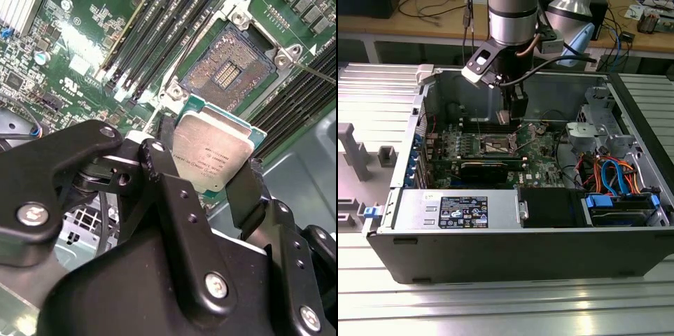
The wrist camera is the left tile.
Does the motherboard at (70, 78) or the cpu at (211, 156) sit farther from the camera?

the motherboard

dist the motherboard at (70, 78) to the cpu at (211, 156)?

about 147 mm

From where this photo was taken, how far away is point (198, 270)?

about 63 mm

